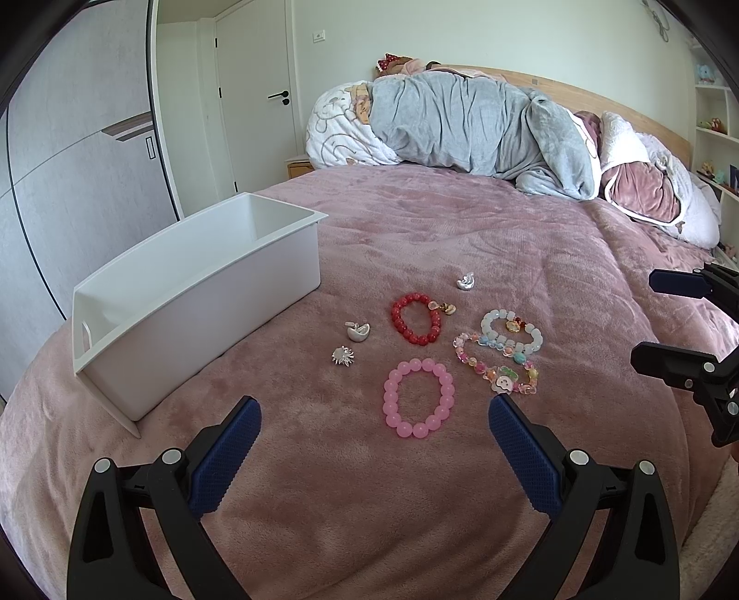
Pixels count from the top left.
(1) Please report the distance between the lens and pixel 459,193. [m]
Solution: 0.730
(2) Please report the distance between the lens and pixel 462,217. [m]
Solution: 0.575
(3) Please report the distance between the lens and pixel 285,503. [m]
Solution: 0.169
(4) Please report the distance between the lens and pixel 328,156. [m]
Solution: 0.963
